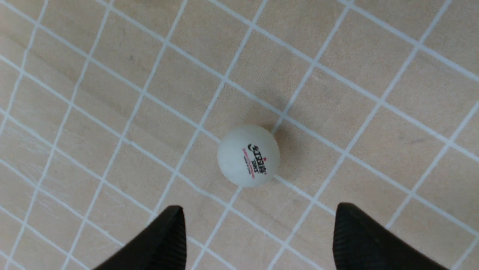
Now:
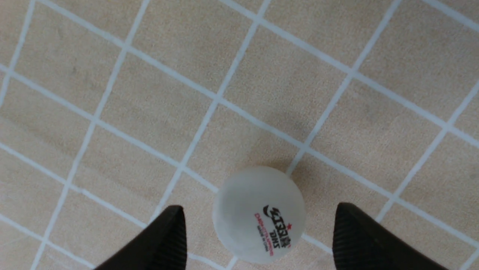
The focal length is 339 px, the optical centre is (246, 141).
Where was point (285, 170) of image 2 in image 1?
[270, 130]
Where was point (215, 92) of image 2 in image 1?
[223, 74]
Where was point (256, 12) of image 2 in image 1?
[251, 20]
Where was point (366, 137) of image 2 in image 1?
[325, 108]
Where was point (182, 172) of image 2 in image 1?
[200, 131]
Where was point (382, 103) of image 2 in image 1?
[335, 84]
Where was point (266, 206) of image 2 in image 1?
[250, 144]
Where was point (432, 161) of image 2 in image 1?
[371, 126]
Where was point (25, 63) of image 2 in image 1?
[100, 53]
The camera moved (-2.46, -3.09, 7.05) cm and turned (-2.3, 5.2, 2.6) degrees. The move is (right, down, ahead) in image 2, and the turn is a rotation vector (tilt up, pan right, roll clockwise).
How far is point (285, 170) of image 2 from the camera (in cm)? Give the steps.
Same point in image 1: (270, 130)
Lens distortion: small
Corrected for the turn = (270, 130) rotated by (2.3, -5.2, -2.6) degrees = (238, 116)
Disparity in y = 116 - 170 = -54 px
Pixels from centre = 116 - 141 = -25 px
Depth = (focal length × move down - pixels from centre × move ahead) / disparity = (339 × (-3.09) - (-25) × 7.05) / (-54) = (-1047.51 - (-176.25)) / (-54) = -871.26 / (-54) = 16.1 cm
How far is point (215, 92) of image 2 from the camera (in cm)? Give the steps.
Same point in image 1: (223, 74)
Lens distortion: small
Corrected for the turn = (223, 74) rotated by (2.3, -5.2, -2.6) degrees = (188, 61)
Disparity in y = 61 - 92 = -31 px
Pixels from centre = 61 - 141 = -80 px
Depth = (focal length × move down - pixels from centre × move ahead) / disparity = (339 × (-3.09) - (-80) × 7.05) / (-31) = (-1047.51 - (-564)) / (-31) = -483.51 / (-31) = 15.6 cm
